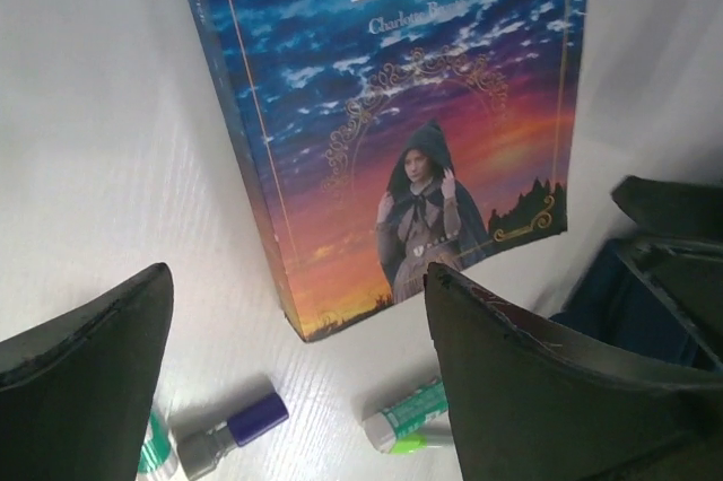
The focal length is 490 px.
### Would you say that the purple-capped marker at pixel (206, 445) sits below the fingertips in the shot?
yes

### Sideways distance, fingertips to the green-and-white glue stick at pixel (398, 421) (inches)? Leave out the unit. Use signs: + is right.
2.3

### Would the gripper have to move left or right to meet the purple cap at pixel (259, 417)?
left

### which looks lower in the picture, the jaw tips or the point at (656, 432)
the point at (656, 432)

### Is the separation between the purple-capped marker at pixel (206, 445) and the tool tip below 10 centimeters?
no

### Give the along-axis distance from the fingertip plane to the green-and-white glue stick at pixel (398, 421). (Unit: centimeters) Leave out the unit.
0.8

